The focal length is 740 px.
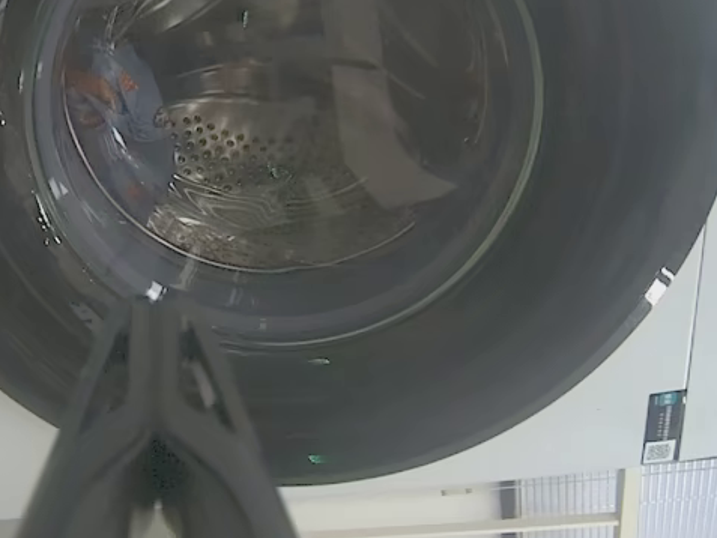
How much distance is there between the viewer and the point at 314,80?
0.456 m

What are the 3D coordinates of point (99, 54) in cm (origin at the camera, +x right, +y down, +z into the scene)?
(-16.0, -13.6, 43.8)

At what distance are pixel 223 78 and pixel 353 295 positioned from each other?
167mm

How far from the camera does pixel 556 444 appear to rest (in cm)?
57.1

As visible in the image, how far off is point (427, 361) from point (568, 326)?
84 millimetres

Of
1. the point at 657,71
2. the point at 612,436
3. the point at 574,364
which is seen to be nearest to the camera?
the point at 657,71

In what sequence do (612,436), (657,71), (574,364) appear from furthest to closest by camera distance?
(612,436) > (574,364) > (657,71)

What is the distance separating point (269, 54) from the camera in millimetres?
448

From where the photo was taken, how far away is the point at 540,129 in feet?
1.439

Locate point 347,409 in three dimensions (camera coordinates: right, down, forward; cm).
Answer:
(-0.8, 9.2, 49.6)

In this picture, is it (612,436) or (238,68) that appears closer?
(238,68)

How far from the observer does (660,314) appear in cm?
52.1

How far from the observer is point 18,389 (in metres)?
0.455

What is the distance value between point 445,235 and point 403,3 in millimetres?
144

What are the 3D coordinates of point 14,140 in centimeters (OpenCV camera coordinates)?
(-20.5, -7.7, 40.9)

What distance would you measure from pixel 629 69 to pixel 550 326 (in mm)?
154

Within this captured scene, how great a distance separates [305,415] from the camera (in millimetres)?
497

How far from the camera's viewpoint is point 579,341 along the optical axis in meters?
0.474

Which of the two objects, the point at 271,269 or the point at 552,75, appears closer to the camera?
the point at 552,75

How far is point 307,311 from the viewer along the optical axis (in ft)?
1.685

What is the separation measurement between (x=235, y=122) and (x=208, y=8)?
3.01 inches

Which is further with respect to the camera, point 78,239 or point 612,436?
point 612,436

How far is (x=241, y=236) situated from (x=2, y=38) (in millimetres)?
205
